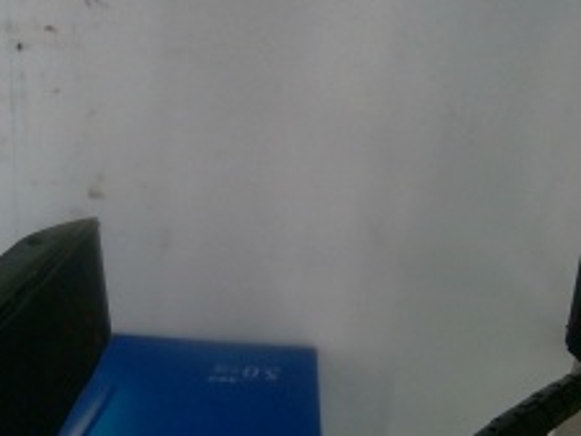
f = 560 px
1. What's the z-distance of the surface at <455, 205> from the camera? Give it in inches.
Around 10.9 in.
2. What's the z-distance of the surface at <14, 318> from the camera? Give it in inches.
Around 2.7 in.
3. What's the z-distance of the surface at <140, 230> from the camera? Give it in inches.
Around 11.1 in.
4. What's the z-distance of the surface at <300, 285> from the camera? Give it in inches.
Around 11.4 in.
5. What's the z-distance of the surface at <313, 274> from the camera? Give it in inches.
Around 11.3 in.
6. What's the z-distance of the surface at <174, 267> from the camera? Give it in inches.
Around 11.3 in.
7. Estimate the camera's range to the surface at <489, 181>. Give it in inches.
Maybe 10.8 in.
